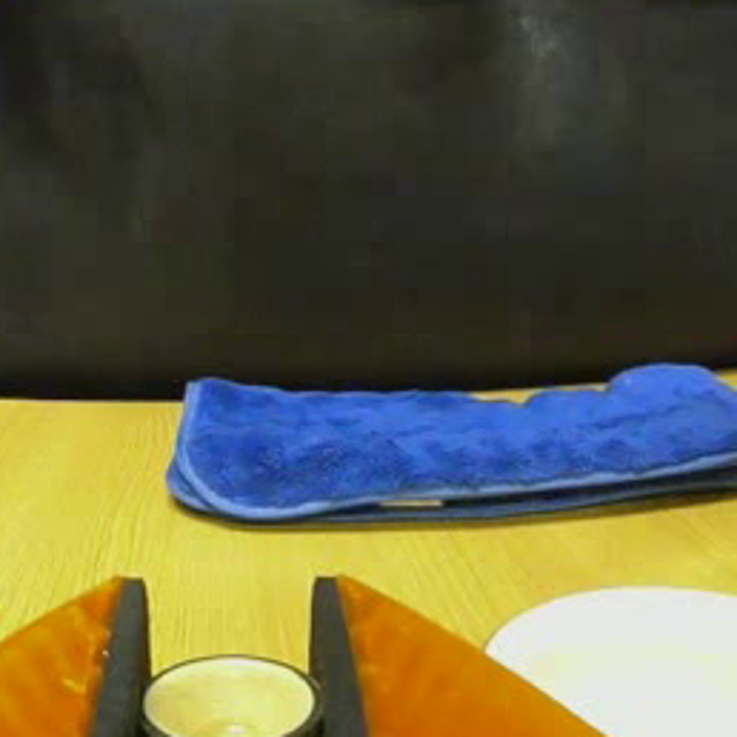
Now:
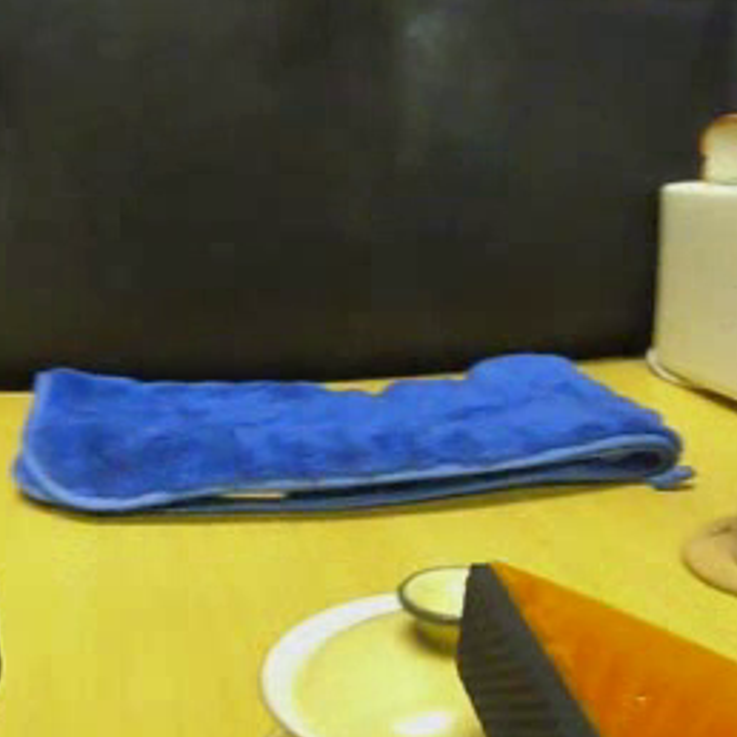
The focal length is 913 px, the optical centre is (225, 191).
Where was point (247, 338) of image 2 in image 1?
[389, 349]
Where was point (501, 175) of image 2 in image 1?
[641, 186]
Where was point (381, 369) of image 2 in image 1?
[526, 378]
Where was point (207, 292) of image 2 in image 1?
[351, 303]
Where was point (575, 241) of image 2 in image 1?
[712, 250]
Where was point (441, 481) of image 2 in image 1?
[596, 488]
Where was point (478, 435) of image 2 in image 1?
[631, 443]
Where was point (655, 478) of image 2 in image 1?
out of view
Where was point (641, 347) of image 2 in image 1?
out of view
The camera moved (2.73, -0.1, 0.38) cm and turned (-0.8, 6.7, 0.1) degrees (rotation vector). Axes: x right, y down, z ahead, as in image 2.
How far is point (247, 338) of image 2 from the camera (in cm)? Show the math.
Match in image 1: (389, 349)
Lens distortion: too large to triangulate
Depth by eye ≈ 64.5 cm
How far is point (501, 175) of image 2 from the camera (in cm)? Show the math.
Match in image 1: (641, 186)
Lens distortion: too large to triangulate
Depth by eye ≈ 64.1 cm
